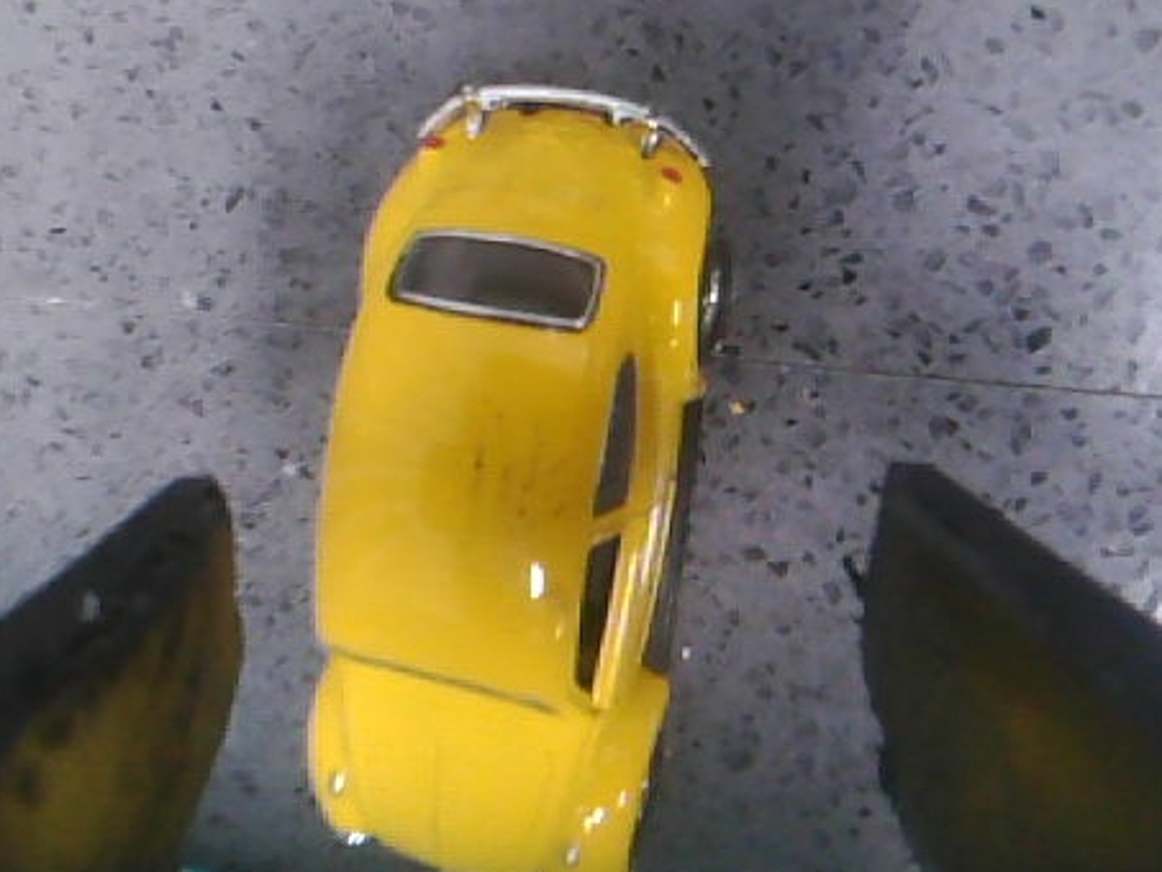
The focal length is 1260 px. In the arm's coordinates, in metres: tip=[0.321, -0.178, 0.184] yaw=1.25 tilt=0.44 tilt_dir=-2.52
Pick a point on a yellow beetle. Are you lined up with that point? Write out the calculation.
Yellow beetle: pixel (514, 442)
Where the gripper would land: (625, 529)
Offset right in the image ≈ -0.011 m
Offset up in the image ≈ 0.011 m
Image right, in the arm's axes = (cos(yaw), sin(yaw)) = (cos(1.25), sin(1.25)) = (0.315, 0.949)
Image up, in the arm's axes = (-sin(yaw), cos(yaw)) = (-0.949, 0.315)
Move = offset right × image right + offset up × image up = -0.011 × (0.315, 0.949) + 0.011 × (-0.949, 0.315) = (-0.014, -0.007) m
New position = tip + move = (0.321, -0.178) + (-0.014, -0.007) = (0.307, -0.185) m
Length of the move = √((-0.014)² + (-0.007)²) = 0.016 m
Lined up (within 0.02 m)? 0.016 < 0.02, so yes
